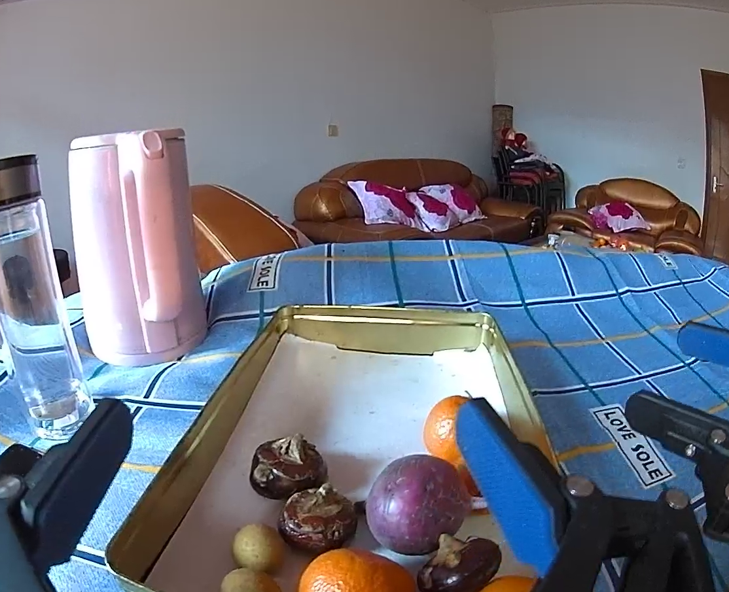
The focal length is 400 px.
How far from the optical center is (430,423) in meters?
0.236

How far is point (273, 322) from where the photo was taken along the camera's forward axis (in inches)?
13.13

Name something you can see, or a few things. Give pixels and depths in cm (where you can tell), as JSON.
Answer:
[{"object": "clear water bottle", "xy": [23, 299]}, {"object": "pink kettle", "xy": [134, 247]}, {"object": "gold metal tray", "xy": [199, 434], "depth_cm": 20.6}, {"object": "purple passion fruit", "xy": [415, 502], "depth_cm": 15.7}]

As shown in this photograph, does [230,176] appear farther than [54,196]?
Yes

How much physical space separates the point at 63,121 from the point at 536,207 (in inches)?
148.32

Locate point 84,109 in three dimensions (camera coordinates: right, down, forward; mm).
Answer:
(-1542, -1079, 1673)

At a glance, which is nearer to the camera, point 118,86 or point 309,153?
point 118,86

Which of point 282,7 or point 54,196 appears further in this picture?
point 282,7

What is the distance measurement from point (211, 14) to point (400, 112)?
182.4cm

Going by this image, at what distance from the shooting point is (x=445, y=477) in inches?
6.64

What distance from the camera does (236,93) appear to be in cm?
228.8

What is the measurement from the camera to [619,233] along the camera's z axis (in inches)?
110.71

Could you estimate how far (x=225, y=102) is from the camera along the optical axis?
2257 mm

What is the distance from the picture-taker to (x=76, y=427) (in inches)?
9.51

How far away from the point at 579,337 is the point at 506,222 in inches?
115.80

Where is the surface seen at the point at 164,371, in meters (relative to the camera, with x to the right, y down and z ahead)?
(-0.178, 0.070, 0.325)

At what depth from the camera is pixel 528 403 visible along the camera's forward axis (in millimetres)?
229

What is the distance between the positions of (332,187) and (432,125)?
154.8 cm
